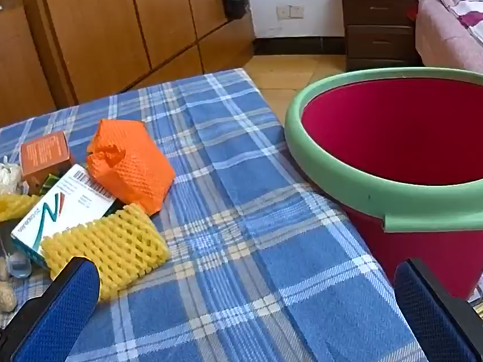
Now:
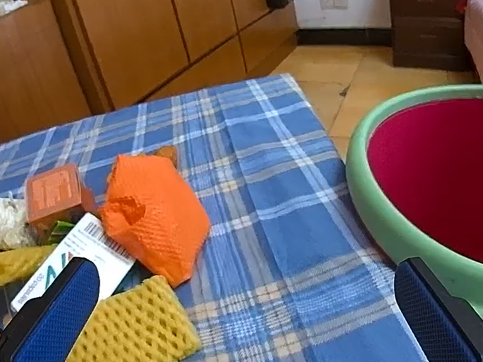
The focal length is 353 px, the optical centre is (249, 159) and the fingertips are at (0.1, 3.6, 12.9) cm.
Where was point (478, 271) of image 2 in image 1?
[391, 187]
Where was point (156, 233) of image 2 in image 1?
[133, 172]
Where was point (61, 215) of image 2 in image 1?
[51, 170]
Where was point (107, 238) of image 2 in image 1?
[92, 182]
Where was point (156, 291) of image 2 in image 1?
[134, 213]
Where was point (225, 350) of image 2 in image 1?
[189, 259]
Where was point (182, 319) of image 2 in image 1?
[155, 233]
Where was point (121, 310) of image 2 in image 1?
[105, 229]
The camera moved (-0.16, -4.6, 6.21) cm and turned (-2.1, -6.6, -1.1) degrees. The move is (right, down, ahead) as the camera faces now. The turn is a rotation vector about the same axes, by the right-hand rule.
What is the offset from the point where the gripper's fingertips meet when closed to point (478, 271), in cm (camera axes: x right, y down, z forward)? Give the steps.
Same point in image 1: (391, 187)
Lens distortion: too large to triangulate
Depth by eye ~ 14.8 cm
Right of the camera ~ 11.9 cm
Down from the camera ~ 5.9 cm
From the fingertips = (right, down, depth) - fingertips = (11.9, 5.9, 14.8) - (0.1, 3.6, 12.9) = (11.8, 2.3, 1.9) cm
Would the fingertips close on that exact spot? no
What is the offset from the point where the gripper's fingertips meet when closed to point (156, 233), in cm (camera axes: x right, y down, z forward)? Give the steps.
Same point in image 1: (133, 172)
Lens distortion: small
Without the rotation = (133, 172) rotated by (2.1, 6.6, 1.1) degrees = (177, 157)
Shift in y = 157 - 233 = -76 px
Pixels from centre = 157 - 159 = -2 px
Depth = (focal length * move down - pixels from centre * move ahead) / shift = (353 * (-4.6) - (-2) * 6.21) / (-76) = (-1623.8 - (-12.42)) / (-76) = -1611.38 / (-76) = 21.2 cm
Right of the camera ~ -5.8 cm
Down from the camera ~ 4.7 cm
From the fingertips = (right, down, depth) - fingertips = (-5.8, 4.7, 21.2) - (0.1, 3.6, 12.9) = (-5.9, 1.1, 8.3) cm
Would the fingertips close on that exact spot? no
